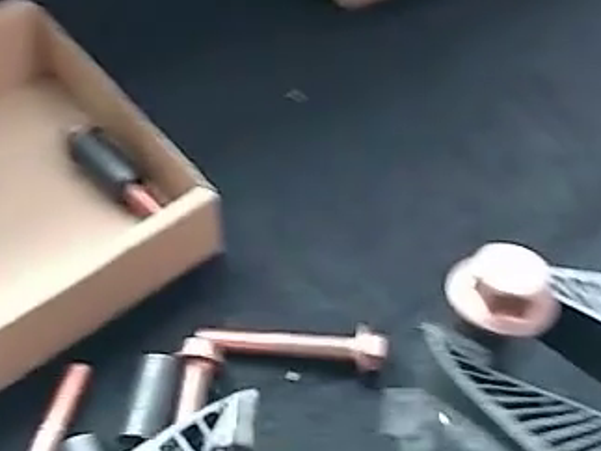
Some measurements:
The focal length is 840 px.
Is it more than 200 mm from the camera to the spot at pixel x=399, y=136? yes
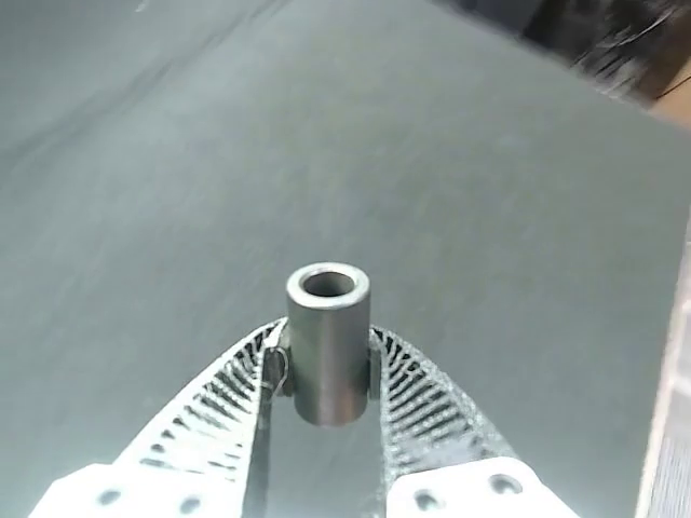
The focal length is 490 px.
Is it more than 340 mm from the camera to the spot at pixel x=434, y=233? no
